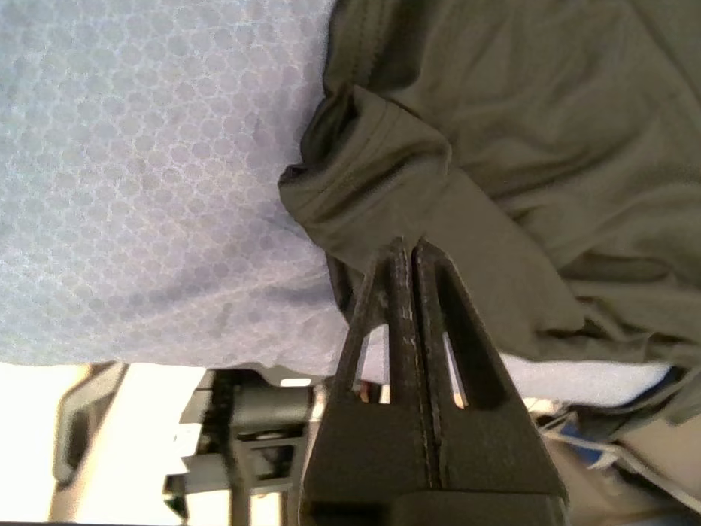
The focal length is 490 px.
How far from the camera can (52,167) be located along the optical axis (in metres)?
0.174

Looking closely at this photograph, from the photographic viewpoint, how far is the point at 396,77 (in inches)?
7.59

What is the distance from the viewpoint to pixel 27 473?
655 millimetres

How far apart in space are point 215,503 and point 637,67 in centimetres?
87.3

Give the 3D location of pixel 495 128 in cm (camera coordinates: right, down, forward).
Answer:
(6.8, -6.3, 22.8)

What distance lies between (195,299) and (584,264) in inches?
9.06

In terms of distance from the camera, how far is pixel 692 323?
0.349m

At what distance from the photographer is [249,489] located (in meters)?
0.773

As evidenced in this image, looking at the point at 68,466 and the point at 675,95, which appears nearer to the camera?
the point at 675,95

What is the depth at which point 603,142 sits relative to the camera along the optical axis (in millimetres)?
255

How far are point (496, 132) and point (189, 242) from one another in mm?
148

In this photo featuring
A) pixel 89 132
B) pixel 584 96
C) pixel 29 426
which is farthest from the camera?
pixel 29 426

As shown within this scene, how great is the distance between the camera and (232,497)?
80.5cm

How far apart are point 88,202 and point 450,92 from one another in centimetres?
15.2

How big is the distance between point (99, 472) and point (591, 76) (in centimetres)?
72.2

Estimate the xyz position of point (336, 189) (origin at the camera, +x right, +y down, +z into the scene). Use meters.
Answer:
(-0.006, -0.030, 0.199)

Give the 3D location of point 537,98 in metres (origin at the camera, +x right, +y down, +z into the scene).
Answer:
(0.089, -0.078, 0.230)

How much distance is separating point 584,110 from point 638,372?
0.939ft

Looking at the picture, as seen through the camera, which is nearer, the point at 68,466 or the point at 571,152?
the point at 571,152

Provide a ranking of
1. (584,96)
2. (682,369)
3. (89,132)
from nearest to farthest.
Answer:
(89,132) → (584,96) → (682,369)

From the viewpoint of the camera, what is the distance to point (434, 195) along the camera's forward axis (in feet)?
0.706

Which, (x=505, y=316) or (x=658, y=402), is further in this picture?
(x=658, y=402)

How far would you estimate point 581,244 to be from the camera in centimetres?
28.1
